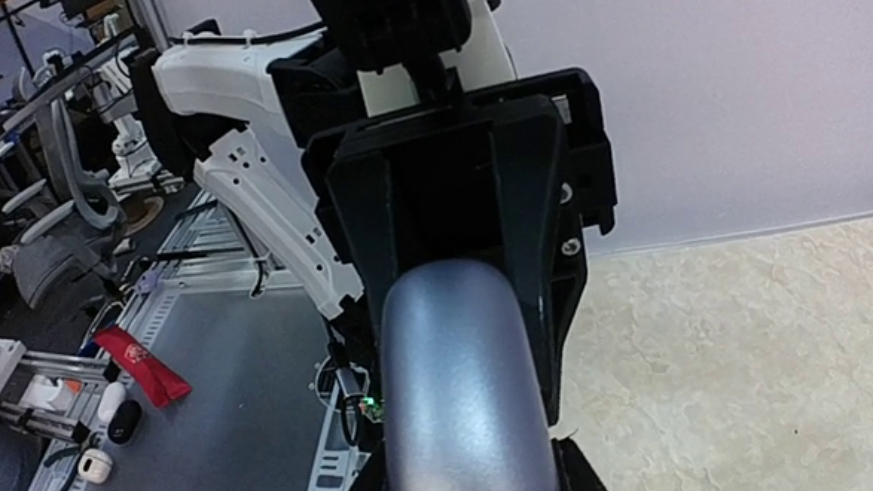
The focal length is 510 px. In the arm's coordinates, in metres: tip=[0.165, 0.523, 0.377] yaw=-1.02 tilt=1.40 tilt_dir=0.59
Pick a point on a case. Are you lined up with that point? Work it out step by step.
Case: at (469, 412)
Spot straight below the gripper: (476, 463)
Offset right in the picture ≈ 0.005 m
Offset up in the picture ≈ -0.009 m (measured in the arm's xy plane; from this camera angle, the point appears above the landing spot)
Picture right, in the arm's axes = (cos(yaw), sin(yaw)) = (cos(-1.02), sin(-1.02)) = (0.523, -0.852)
Picture up, in the arm's axes = (-sin(yaw), cos(yaw)) = (0.852, 0.523)
Move = offset right · picture right + offset up · picture up = 0.005 · (0.523, -0.852) + (-0.009) · (0.852, 0.523) = (-0.005, -0.009) m
New position = tip + move = (0.165, 0.523) + (-0.005, -0.009) = (0.160, 0.514) m
Length of the move = √((-0.005)² + (-0.009)²) = 0.010 m
Lined up (within 0.02 m)? 0.010 < 0.02, so yes
